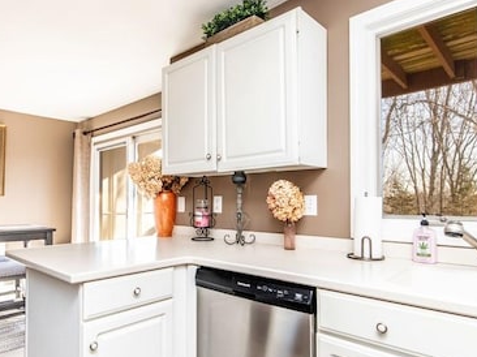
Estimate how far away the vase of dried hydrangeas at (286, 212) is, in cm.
185.2
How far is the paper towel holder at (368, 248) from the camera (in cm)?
153.6
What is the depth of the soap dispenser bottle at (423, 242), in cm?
147.3
